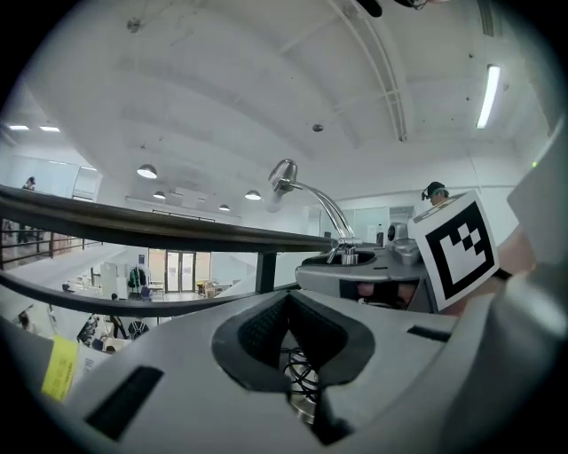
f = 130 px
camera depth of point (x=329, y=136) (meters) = 3.1
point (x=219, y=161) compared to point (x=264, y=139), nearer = point (x=264, y=139)
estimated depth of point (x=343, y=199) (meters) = 3.6
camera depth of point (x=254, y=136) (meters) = 3.4
